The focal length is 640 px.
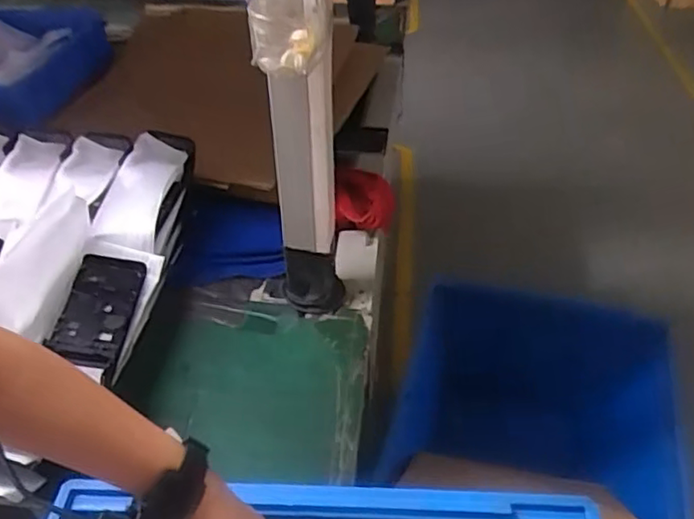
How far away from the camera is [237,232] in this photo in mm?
967

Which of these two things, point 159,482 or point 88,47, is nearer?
point 159,482

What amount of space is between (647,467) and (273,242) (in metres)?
1.014

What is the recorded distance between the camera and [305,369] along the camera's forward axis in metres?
0.800

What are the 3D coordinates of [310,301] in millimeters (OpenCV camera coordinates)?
(-50, 58, 869)

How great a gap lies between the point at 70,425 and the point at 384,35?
1.392 meters

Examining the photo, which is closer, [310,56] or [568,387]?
[310,56]

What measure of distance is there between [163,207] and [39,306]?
234 millimetres

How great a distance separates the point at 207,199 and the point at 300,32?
1.466ft

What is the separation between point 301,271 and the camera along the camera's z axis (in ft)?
2.773

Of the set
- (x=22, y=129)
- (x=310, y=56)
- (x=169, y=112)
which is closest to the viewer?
(x=310, y=56)

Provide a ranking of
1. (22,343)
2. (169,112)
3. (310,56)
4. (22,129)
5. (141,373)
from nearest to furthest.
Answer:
(22,343) < (310,56) < (141,373) < (22,129) < (169,112)

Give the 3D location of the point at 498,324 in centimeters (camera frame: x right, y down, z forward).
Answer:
(34.1, 14.8, 143.8)

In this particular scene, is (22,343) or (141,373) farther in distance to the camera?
(141,373)

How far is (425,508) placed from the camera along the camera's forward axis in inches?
23.08

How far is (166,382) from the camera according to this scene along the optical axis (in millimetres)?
797

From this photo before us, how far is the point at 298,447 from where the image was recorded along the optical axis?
73.2 cm

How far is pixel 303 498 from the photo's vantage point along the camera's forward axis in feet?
1.937

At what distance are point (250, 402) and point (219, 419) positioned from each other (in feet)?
0.139

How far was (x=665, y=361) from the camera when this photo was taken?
136.9 centimetres

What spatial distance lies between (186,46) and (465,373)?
0.983 m

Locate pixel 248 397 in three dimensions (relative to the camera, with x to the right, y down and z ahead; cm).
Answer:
(-12.2, 17.1, 78.5)

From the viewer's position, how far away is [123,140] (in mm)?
946
